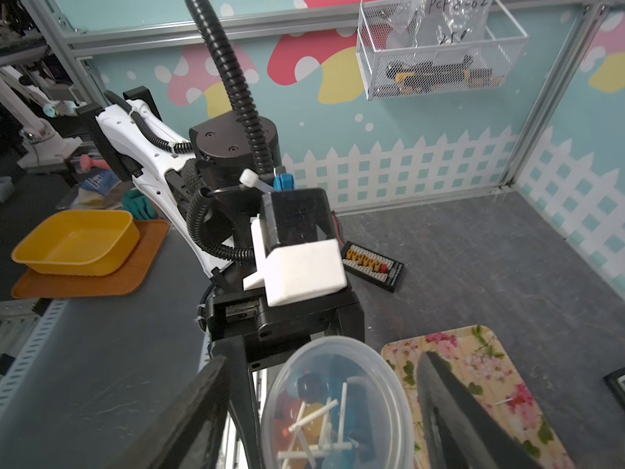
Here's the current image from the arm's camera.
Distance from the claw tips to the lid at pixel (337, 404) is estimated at 0.7 inches.
